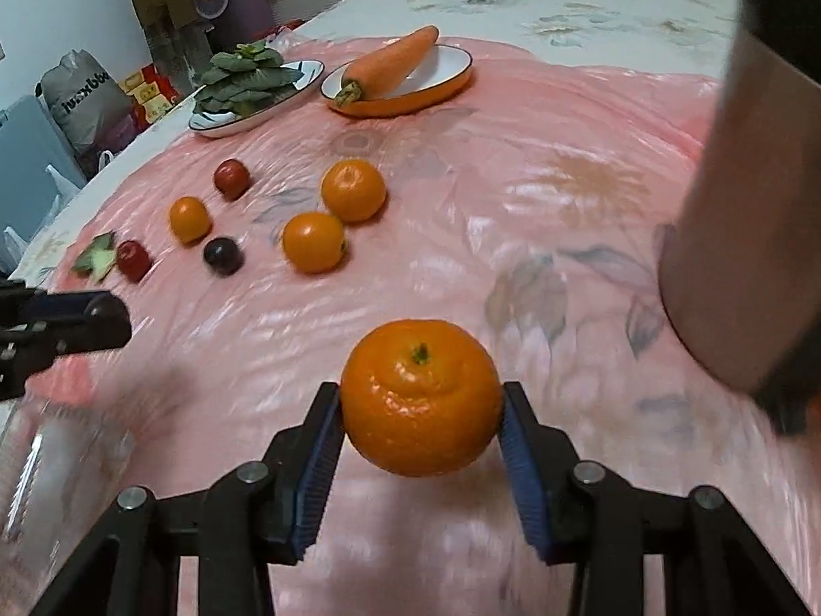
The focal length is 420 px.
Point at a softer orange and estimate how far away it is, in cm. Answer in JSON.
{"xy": [422, 397], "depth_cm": 9.5}
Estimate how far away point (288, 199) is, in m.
0.319
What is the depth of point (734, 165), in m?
0.136
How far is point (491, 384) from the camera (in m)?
0.104
